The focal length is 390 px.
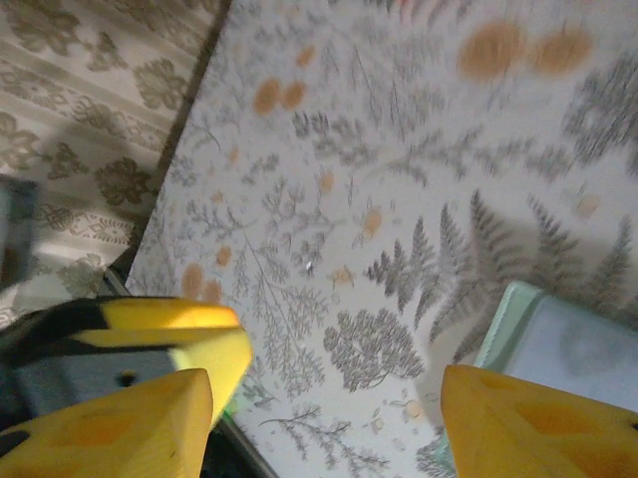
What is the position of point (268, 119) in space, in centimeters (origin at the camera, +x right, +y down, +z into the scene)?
(-5.1, -11.6, 37.5)

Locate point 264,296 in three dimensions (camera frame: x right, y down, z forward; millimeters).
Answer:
(-48, 48, 326)

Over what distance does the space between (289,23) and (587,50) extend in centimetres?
27.9

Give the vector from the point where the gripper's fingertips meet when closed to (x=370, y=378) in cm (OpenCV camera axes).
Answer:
(3.0, 5.3, 15.3)

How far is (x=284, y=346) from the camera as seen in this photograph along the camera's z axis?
30.0cm

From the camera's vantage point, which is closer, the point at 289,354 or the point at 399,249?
the point at 399,249

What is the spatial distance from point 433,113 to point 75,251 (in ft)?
1.607

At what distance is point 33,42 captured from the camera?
421 millimetres

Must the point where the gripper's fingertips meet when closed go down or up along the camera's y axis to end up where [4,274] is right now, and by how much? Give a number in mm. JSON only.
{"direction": "up", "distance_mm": 23}

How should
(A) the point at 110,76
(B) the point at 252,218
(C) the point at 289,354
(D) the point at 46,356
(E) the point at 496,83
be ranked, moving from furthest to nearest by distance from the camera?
(A) the point at 110,76 > (B) the point at 252,218 > (C) the point at 289,354 > (E) the point at 496,83 > (D) the point at 46,356

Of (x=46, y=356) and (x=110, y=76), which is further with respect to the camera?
(x=110, y=76)

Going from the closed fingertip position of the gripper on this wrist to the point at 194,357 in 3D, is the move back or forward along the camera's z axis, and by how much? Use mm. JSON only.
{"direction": "forward", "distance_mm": 47}

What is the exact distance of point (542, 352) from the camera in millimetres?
180

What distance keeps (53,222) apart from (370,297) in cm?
44.1

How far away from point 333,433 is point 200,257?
0.737 feet

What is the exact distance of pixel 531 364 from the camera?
18.2cm

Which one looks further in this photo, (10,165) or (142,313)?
(10,165)

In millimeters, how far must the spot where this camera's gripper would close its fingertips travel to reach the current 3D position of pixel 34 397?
98

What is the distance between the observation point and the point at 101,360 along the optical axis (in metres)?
0.126

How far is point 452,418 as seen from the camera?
88mm

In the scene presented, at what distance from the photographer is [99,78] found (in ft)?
1.548

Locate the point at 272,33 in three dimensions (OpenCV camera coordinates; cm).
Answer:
(-5.1, -21.4, 40.3)

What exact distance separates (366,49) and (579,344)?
0.256 m

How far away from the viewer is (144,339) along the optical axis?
14.4 centimetres

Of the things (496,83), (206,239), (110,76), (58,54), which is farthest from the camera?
(110,76)

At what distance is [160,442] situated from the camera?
66 mm

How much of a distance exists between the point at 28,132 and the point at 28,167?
0.040 meters
